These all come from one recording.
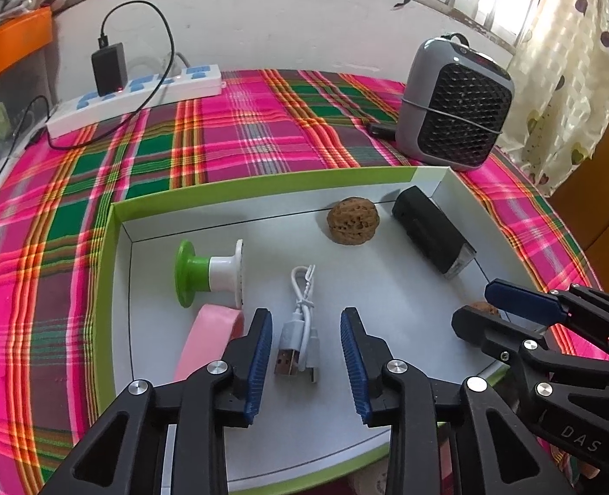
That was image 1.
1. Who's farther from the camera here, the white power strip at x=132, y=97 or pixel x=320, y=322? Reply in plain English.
Between the white power strip at x=132, y=97 and pixel x=320, y=322, the greater distance from the camera belongs to the white power strip at x=132, y=97.
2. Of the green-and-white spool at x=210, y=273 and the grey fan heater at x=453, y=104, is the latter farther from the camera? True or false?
True
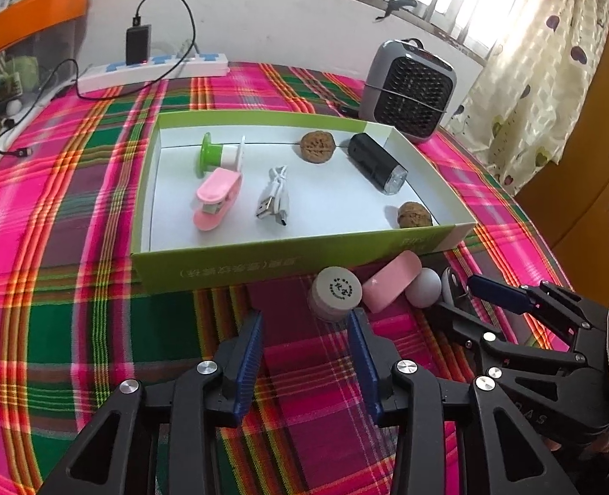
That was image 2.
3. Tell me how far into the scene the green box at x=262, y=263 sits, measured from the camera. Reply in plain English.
The distance between the lens and the green box at x=262, y=263 is 13.4 centimetres.
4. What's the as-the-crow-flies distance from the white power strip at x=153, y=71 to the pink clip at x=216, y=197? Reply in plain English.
A string stretched from the white power strip at x=153, y=71 to the pink clip at x=216, y=197 would measure 32.8 centimetres.
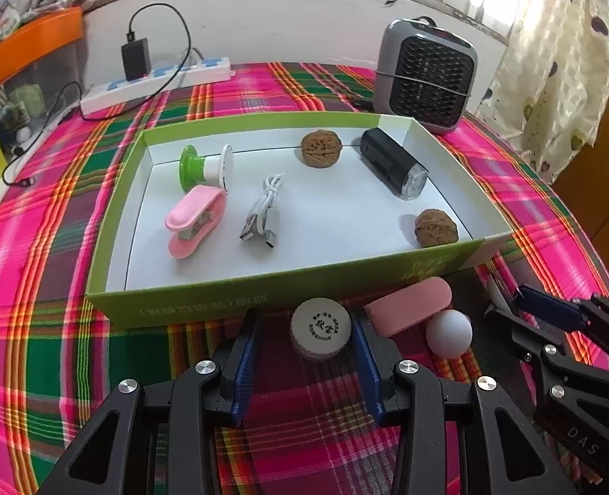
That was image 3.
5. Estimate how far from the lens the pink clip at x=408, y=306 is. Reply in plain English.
The camera is separated from the pink clip at x=408, y=306 by 11.4 centimetres.
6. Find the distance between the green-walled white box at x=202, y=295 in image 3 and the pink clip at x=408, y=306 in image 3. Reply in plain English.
The direct distance between the green-walled white box at x=202, y=295 in image 3 and the pink clip at x=408, y=306 in image 3 works out to 9.0 centimetres.
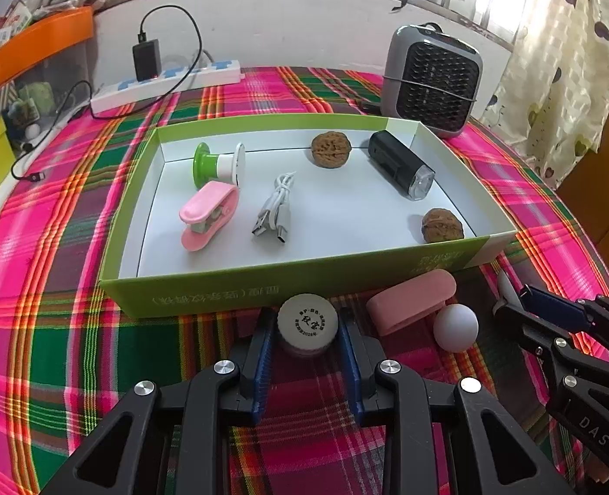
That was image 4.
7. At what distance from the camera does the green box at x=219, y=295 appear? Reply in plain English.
Along the camera's viewing axis, the green box at x=219, y=295 is 11.2 centimetres out.
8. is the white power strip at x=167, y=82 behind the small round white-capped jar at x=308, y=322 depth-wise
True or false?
True
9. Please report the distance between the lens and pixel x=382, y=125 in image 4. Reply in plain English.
Pixel x=382, y=125 in image 4 is at a depth of 21.8 centimetres.
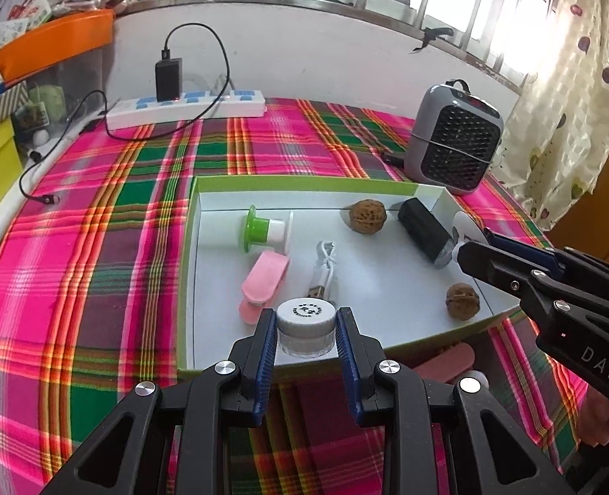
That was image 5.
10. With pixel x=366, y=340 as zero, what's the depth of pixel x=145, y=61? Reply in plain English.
Measured from the camera, pixel x=145, y=61 sits behind pixel x=366, y=340 by 28.0 centimetres.
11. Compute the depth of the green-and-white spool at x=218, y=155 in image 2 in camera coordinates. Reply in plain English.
The estimated depth of the green-and-white spool at x=218, y=155 in image 2 from the camera is 17.2 centimetres.
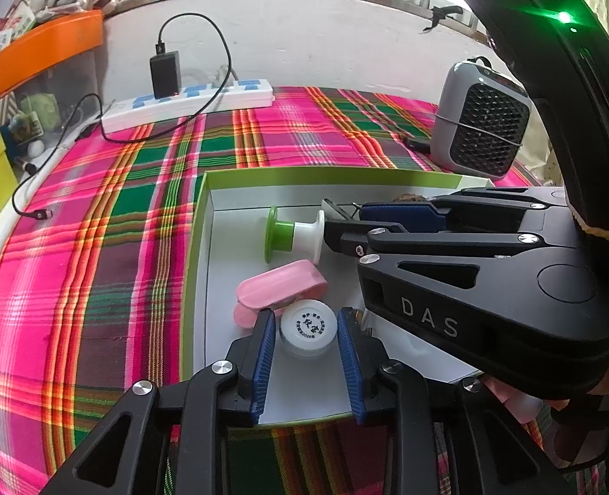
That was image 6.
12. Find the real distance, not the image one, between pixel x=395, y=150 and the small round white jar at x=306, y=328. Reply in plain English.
The real-world distance between pixel x=395, y=150 and the small round white jar at x=306, y=328 is approximately 24.5 centimetres.
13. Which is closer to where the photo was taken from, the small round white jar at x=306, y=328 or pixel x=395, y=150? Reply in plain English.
Comparing how far the small round white jar at x=306, y=328 and pixel x=395, y=150 are from the camera, the nearer is the small round white jar at x=306, y=328.
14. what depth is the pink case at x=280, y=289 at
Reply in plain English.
From where the picture was taken, the pink case at x=280, y=289 is about 12.3 centimetres away.
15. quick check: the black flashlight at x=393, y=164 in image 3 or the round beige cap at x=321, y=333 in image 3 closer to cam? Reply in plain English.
In the depth comparison of the black flashlight at x=393, y=164 in image 3 and the round beige cap at x=321, y=333 in image 3, the closer one is the round beige cap.
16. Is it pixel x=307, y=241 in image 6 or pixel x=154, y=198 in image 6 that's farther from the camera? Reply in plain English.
Of pixel x=307, y=241 in image 6 and pixel x=154, y=198 in image 6, the one farther from the camera is pixel x=154, y=198 in image 6.
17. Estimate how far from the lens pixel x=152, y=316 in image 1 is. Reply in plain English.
Pixel x=152, y=316 in image 1 is at a depth of 12.1 centimetres.
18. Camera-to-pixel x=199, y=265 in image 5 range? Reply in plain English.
The depth of pixel x=199, y=265 in image 5 is 17.5 centimetres.
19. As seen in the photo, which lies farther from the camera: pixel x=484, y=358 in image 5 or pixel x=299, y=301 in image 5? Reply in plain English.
Out of pixel x=484, y=358 in image 5 and pixel x=299, y=301 in image 5, the one further from the camera is pixel x=484, y=358 in image 5.
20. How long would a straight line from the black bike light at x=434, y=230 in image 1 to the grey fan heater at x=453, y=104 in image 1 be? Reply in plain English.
The real-world distance between the black bike light at x=434, y=230 in image 1 and the grey fan heater at x=453, y=104 in image 1 is approximately 13.2 centimetres.
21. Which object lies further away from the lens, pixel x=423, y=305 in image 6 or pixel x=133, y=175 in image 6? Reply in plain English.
Of the two, pixel x=423, y=305 in image 6 and pixel x=133, y=175 in image 6, the farther is pixel x=133, y=175 in image 6.
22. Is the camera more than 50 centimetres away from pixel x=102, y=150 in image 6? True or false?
False
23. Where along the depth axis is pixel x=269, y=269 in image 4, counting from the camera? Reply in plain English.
Pixel x=269, y=269 in image 4 has a depth from the camera of 10.3 centimetres.
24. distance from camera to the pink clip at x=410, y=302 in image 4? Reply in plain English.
The distance from the camera to the pink clip at x=410, y=302 in image 4 is 11.6 centimetres.
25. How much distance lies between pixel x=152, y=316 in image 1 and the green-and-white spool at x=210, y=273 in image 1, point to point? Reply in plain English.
The real-world distance between pixel x=152, y=316 in image 1 and the green-and-white spool at x=210, y=273 in image 1 is approximately 4.4 centimetres.
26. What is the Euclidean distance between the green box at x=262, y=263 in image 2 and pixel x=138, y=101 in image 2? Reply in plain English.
Between the green box at x=262, y=263 in image 2 and pixel x=138, y=101 in image 2, the distance is 29.5 centimetres.
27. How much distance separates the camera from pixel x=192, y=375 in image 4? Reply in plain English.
From the lens, pixel x=192, y=375 in image 4 is about 10.6 centimetres away.
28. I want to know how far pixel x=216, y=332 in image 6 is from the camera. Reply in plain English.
The camera is separated from pixel x=216, y=332 in image 6 by 12.8 centimetres.
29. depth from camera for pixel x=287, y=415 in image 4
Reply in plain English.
The picture puts pixel x=287, y=415 in image 4 at a depth of 10.0 centimetres.
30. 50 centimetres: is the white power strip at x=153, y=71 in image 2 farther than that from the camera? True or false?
False
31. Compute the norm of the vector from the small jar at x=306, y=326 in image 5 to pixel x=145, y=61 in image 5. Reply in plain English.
The segment joining the small jar at x=306, y=326 in image 5 and pixel x=145, y=61 in image 5 has a length of 58.5 centimetres.
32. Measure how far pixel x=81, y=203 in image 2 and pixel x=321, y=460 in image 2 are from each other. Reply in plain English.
The vector from pixel x=81, y=203 in image 2 to pixel x=321, y=460 in image 2 has a length of 22.2 centimetres.
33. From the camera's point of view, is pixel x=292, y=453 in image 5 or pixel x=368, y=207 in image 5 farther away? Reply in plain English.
Given pixel x=368, y=207 in image 5 and pixel x=292, y=453 in image 5, the farther one from the lens is pixel x=368, y=207 in image 5.
